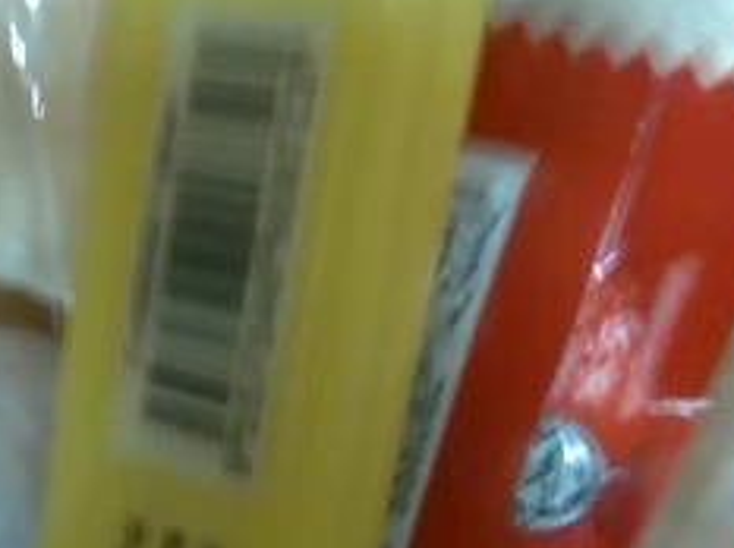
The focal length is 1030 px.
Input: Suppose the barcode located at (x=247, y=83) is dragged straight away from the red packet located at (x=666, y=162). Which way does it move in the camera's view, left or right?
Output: left
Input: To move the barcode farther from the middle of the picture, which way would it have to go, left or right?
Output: left
